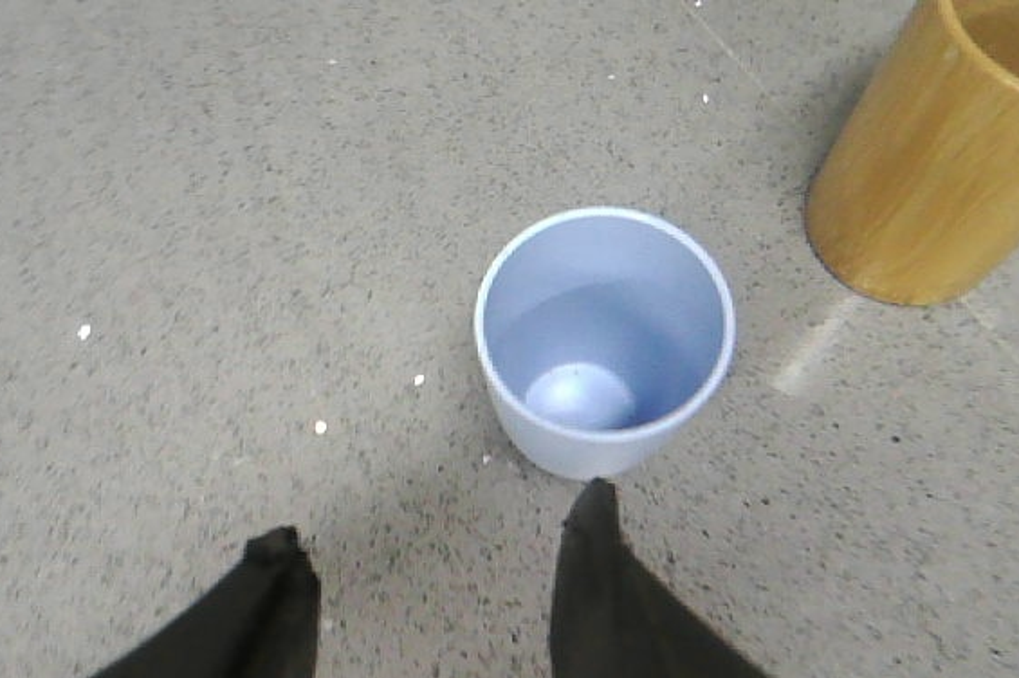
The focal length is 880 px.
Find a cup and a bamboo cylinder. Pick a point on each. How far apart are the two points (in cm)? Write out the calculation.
Cup: at (603, 316), depth ≈ 33.5 cm
Bamboo cylinder: at (915, 208), depth ≈ 31.7 cm
Gap in the image plane ≈ 11.3 cm
Depth gap = 33.5 − 31.7 = 1.8 cm
Straight-line distance = √(gap in the image plane² + depth gap²) = √(11.3² + 1.8²) = 11.4 cm
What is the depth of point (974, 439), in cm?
35.3
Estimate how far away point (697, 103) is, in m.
0.414
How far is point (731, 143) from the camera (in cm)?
40.6
